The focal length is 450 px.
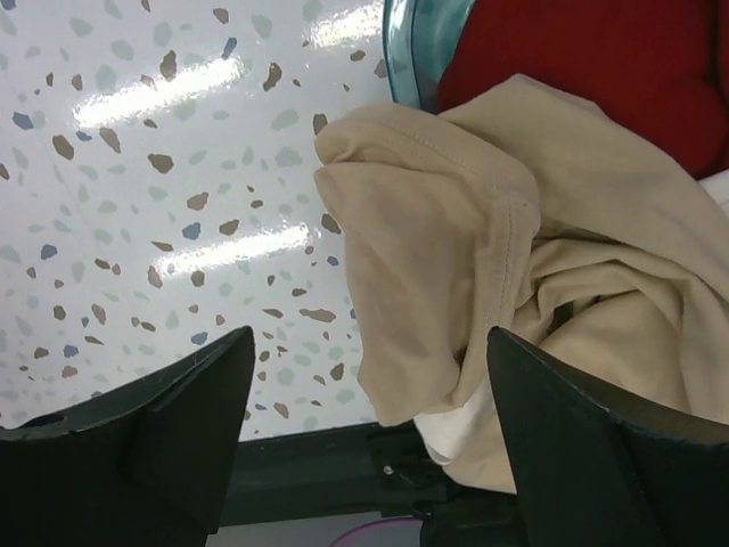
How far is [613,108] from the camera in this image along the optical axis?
0.747ft

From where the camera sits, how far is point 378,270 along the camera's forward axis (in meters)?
0.215

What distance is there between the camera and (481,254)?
21.3cm

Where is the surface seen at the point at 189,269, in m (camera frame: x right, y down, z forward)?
(-0.155, -0.009, 0.376)

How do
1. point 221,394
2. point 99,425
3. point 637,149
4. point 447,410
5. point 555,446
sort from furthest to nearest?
point 447,410, point 637,149, point 221,394, point 555,446, point 99,425

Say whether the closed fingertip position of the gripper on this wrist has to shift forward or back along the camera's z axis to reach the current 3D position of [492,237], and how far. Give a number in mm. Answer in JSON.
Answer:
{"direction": "forward", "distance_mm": 59}

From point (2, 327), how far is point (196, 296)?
0.669 ft

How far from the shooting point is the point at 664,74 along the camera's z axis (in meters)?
0.217

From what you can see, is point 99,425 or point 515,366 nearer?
point 99,425

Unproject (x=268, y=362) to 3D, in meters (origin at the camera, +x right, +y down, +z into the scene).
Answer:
(-0.096, 0.075, 0.410)

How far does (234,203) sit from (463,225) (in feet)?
0.677

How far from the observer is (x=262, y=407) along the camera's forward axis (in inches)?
17.04

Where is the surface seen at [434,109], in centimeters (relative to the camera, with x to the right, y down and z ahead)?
(3.4, -9.5, 24.8)

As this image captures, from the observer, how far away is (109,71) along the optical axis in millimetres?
314

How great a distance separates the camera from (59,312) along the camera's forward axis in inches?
16.03

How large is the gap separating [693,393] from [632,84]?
0.505 ft

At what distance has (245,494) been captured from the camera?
0.475 meters

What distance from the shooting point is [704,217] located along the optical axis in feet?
0.647

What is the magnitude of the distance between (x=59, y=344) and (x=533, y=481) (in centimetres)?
46.4

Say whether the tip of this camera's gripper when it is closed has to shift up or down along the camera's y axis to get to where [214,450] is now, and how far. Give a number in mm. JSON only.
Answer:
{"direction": "down", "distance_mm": 24}

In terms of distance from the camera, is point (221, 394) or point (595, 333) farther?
point (595, 333)

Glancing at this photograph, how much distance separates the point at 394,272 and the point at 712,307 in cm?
13.9

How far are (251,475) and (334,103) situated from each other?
377mm

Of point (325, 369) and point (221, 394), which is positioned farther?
point (325, 369)

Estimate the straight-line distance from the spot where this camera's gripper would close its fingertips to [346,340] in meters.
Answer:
0.246

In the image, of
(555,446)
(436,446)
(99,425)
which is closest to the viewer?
(99,425)

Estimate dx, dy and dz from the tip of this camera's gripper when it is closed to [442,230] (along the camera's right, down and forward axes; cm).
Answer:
(3.4, -4.1, 6.1)
